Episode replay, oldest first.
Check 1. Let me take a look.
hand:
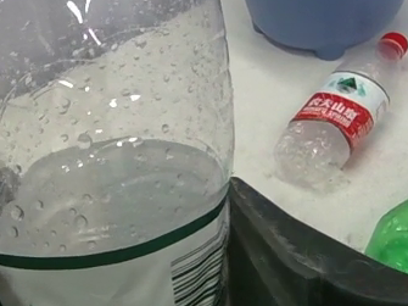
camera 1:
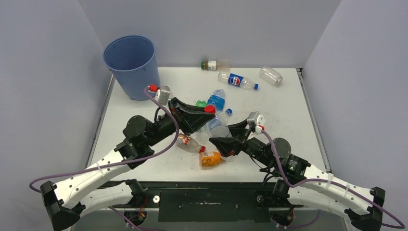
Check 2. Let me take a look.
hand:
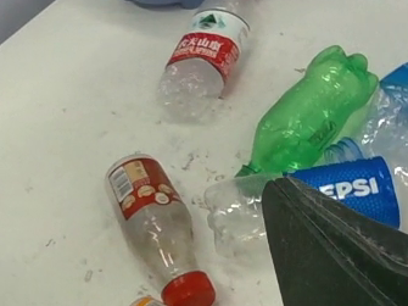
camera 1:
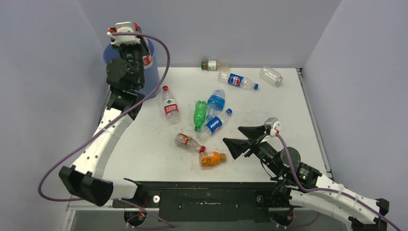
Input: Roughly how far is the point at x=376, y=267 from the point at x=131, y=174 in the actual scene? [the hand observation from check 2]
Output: 39.0 cm
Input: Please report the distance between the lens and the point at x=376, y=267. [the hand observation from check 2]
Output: 9.1 cm
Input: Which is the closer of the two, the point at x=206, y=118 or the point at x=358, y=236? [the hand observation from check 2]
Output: The point at x=358, y=236
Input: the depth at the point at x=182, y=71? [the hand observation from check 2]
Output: 56.1 cm
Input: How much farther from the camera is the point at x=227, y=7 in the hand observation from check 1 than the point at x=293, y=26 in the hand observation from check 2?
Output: 19.1 cm
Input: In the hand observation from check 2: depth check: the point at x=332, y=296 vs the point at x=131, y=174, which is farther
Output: The point at x=131, y=174
